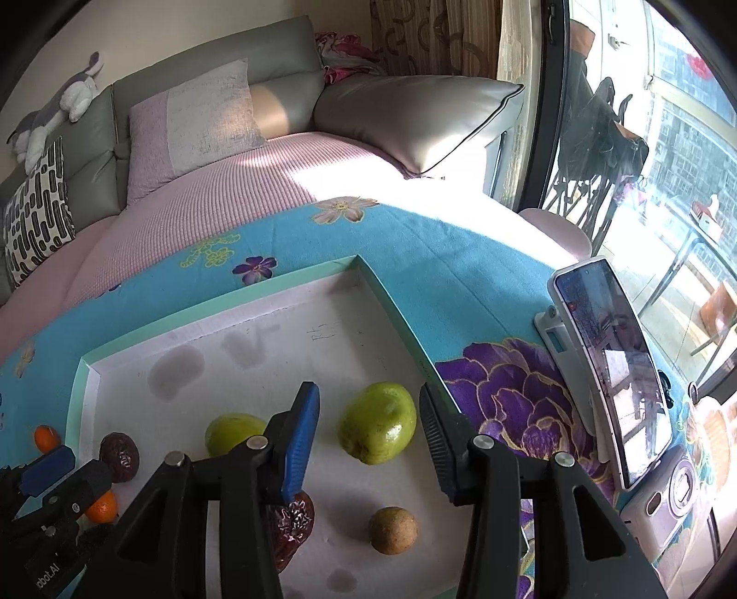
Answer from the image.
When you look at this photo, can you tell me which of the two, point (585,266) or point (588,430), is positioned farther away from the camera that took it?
point (585,266)
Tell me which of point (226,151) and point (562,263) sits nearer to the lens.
point (562,263)
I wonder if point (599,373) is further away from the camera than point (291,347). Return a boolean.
false
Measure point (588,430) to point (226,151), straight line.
~79.1 centimetres
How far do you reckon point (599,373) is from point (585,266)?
~7.6 centimetres
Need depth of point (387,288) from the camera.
~23.2 centimetres
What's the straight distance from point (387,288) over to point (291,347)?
~9.1 centimetres
